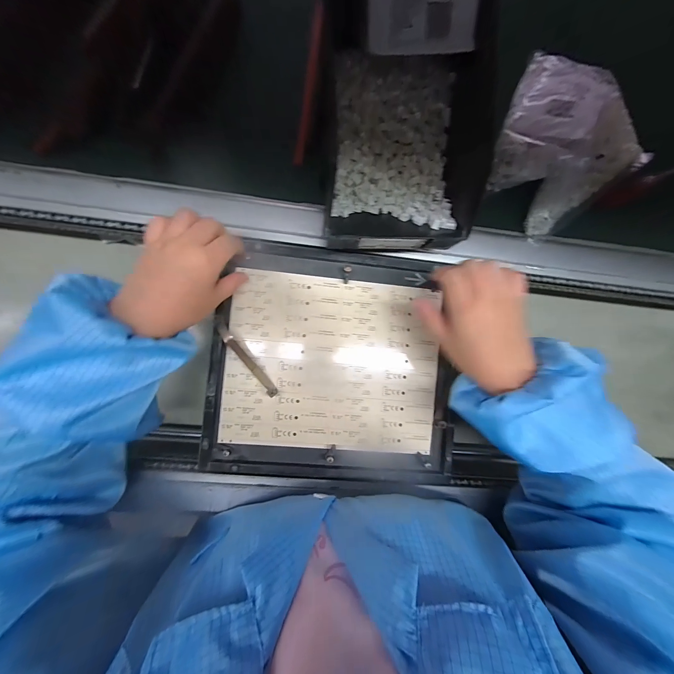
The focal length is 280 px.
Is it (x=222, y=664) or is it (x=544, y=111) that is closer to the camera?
(x=222, y=664)

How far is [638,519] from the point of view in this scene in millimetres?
236

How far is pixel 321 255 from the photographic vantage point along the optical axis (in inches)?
13.77

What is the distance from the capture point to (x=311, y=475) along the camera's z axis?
13.08 inches

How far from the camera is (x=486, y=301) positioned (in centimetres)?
26.6

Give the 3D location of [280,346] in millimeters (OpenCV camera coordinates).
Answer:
(-70, 12, 347)

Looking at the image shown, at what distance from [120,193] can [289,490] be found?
0.402m

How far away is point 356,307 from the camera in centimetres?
35.7

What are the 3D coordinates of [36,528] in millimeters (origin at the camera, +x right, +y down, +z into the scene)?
(-224, 142, 210)

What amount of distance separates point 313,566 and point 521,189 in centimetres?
47.3

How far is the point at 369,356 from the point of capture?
35.4cm

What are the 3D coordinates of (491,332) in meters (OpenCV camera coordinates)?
(0.144, -0.004, 0.264)

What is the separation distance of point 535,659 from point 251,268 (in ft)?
1.282

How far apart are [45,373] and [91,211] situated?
22.3 centimetres

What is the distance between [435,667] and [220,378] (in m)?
0.295

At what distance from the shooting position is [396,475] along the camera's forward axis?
352mm

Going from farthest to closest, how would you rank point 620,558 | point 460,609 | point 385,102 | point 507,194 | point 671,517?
point 507,194 → point 385,102 → point 671,517 → point 620,558 → point 460,609

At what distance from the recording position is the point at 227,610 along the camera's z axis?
18.0 cm

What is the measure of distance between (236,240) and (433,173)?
9.38 inches

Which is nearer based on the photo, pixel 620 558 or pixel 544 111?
pixel 620 558

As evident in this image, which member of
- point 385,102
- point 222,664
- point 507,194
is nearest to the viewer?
point 222,664

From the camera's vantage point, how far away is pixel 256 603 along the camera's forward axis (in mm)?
182

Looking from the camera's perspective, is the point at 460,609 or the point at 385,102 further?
the point at 385,102
